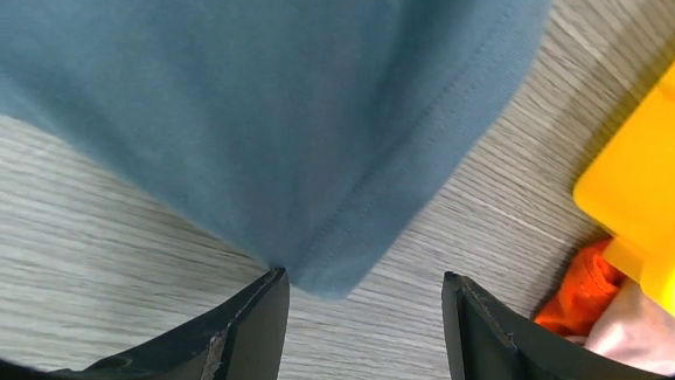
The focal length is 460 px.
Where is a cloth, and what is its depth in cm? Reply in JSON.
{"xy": [294, 97], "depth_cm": 12.7}
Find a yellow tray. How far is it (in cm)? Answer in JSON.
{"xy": [666, 187], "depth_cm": 15.0}
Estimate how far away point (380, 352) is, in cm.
19.2
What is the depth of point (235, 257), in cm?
14.4
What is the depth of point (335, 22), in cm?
12.1
